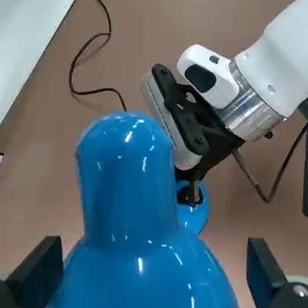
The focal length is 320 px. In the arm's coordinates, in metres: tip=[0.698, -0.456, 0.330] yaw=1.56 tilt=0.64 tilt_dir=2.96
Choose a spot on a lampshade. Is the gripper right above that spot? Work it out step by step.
Lampshade: pixel (144, 267)
Spot straight below the gripper: (156, 242)
Error right in the image ≈ -0.006 m
Error up in the image ≈ -0.012 m
Image right, in the arm's axes = (cos(yaw), sin(yaw)) = (cos(1.56), sin(1.56)) = (0.011, 1.000)
Image up, in the arm's axes = (-sin(yaw), cos(yaw)) = (-1.000, 0.011)
Move = error right * image right + error up * image up = -0.006 * (0.011, 1.000) + (-0.012) * (-1.000, 0.011) = (0.012, -0.006) m
Goal = tip + move = (0.698, -0.456) + (0.012, -0.006) = (0.710, -0.462) m
Distance to move = sqrt(0.012^2 + (-0.006)^2) = 0.013 m
Lined up (within 0.02 m)? 0.013 < 0.02, so yes
